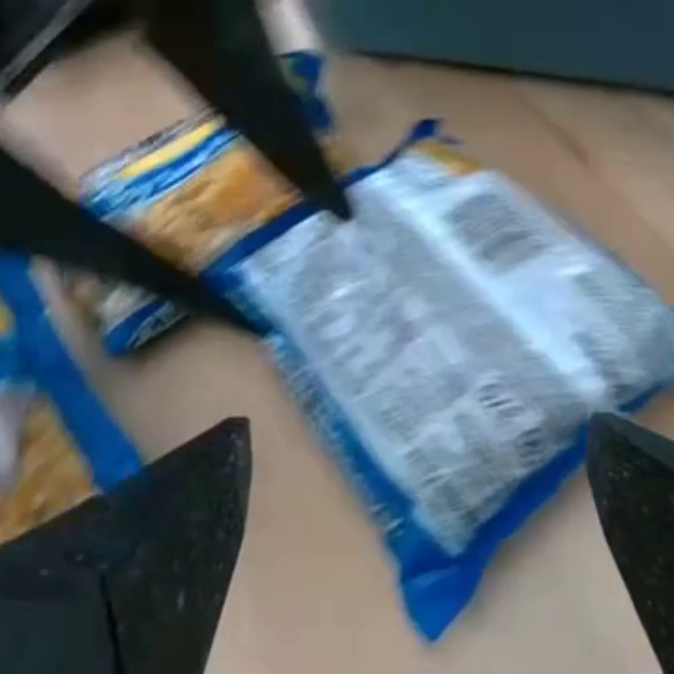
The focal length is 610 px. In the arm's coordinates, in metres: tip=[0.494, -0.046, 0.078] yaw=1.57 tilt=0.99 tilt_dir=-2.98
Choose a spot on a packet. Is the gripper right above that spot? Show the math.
Packet: at (485, 377)
Where the gripper would land: (459, 547)
Gap right in the image: about 0.012 m
Gap up in the image: about 0.041 m
Image right, in the arm's axes = (cos(yaw), sin(yaw)) = (cos(1.57), sin(1.57)) = (0.001, 1.000)
Image up, in the arm's axes = (-sin(yaw), cos(yaw)) = (-1.000, 0.001)
Move = gap right * image right + gap up * image up = 0.012 * (0.001, 1.000) + 0.041 * (-1.000, 0.001) = (-0.041, 0.012) m
Goal = tip + move = (0.494, -0.046) + (-0.041, 0.012) = (0.453, -0.034) m
Length of the move = sqrt((-0.041)^2 + 0.012^2) = 0.043 m
Lined up (within 0.02 m)? 0.043 >= 0.02, so no
